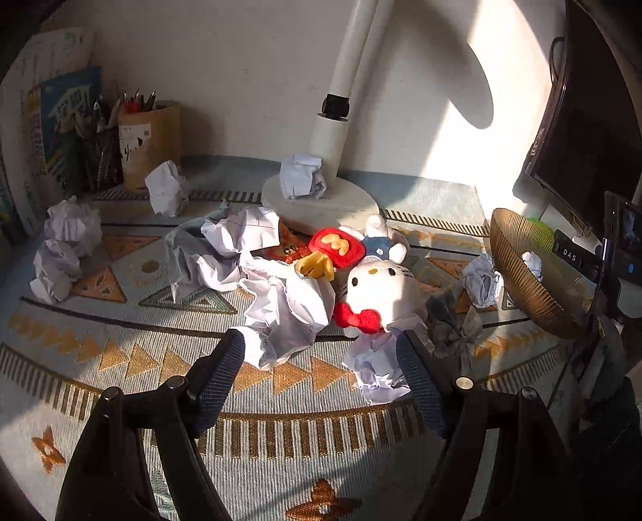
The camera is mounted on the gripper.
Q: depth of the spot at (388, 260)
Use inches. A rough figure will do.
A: 7 inches
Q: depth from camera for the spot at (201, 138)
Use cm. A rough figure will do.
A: 33 centimetres
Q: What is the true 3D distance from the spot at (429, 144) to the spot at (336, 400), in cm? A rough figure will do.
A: 43 centimetres
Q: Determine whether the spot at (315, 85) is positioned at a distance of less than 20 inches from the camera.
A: yes
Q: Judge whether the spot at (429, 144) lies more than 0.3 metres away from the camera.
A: yes
